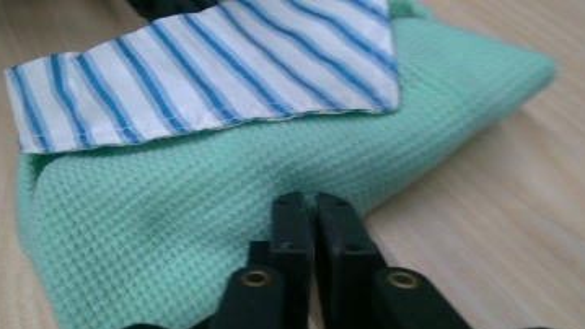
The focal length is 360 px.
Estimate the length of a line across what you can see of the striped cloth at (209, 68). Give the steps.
True size ≈ 12.1 cm
Opposite edges: (10, 94), (392, 45)
Apparent size = √((392 - 10)² + (94 - 45)²) = 385 px
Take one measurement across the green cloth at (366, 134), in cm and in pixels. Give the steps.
True size ≈ 14.6 cm
Opposite edges: (37, 270), (549, 59)
Apparent size = √((549 - 37)² + (270 - 59)²) = 554 px
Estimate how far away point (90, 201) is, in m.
0.085
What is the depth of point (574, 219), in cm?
11.7
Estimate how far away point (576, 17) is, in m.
0.157
